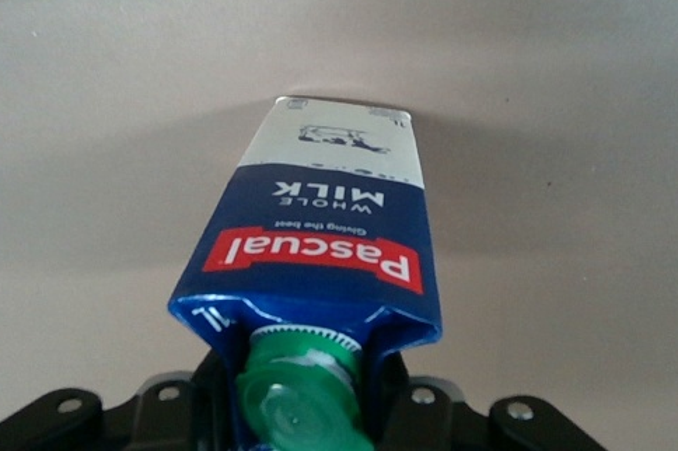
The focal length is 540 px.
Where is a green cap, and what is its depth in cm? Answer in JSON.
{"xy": [300, 408], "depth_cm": 12.1}
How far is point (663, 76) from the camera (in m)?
0.299
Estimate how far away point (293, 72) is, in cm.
30.1
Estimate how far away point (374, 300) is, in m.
0.125
